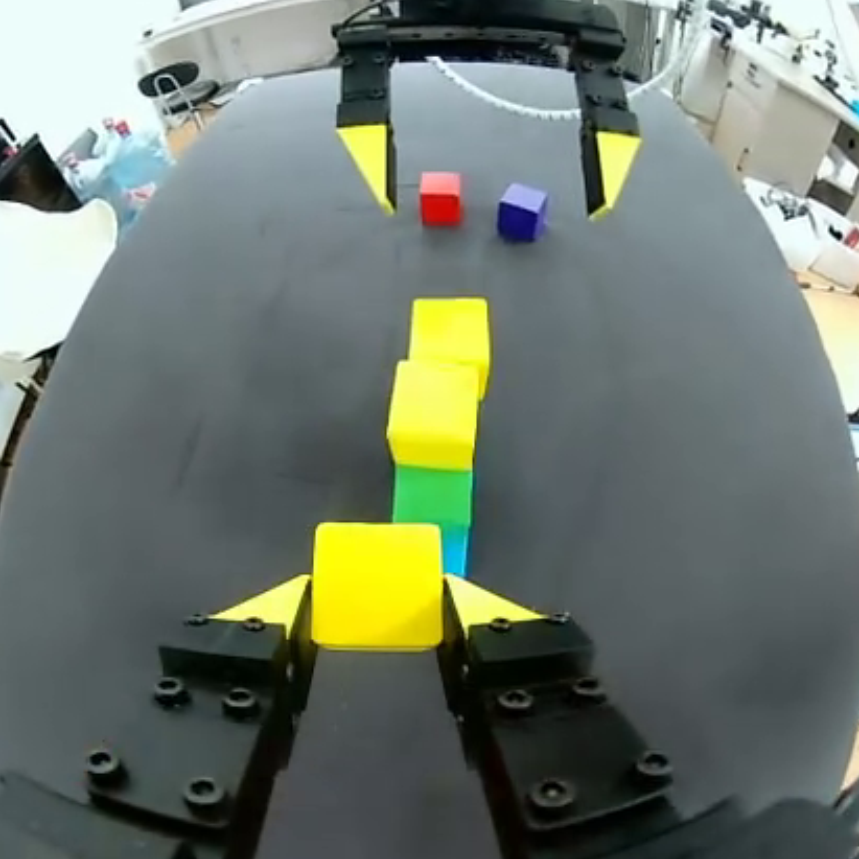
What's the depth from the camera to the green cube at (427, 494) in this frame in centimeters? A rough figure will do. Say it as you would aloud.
Seventeen centimetres.
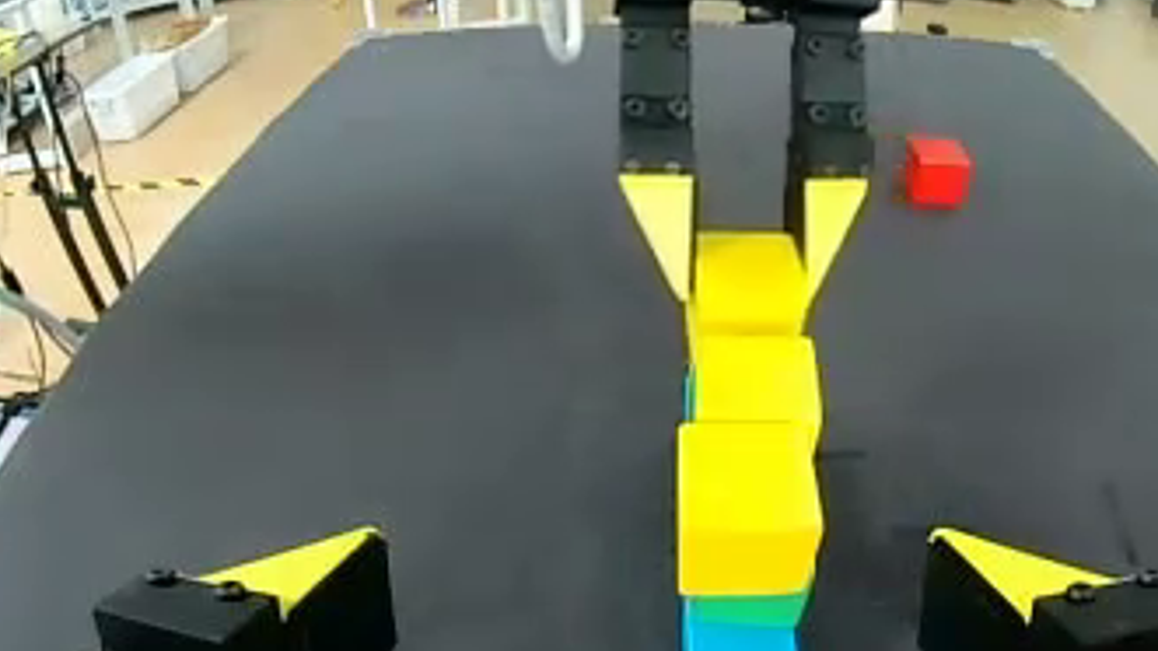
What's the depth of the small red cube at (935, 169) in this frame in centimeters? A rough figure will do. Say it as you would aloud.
Forty centimetres.
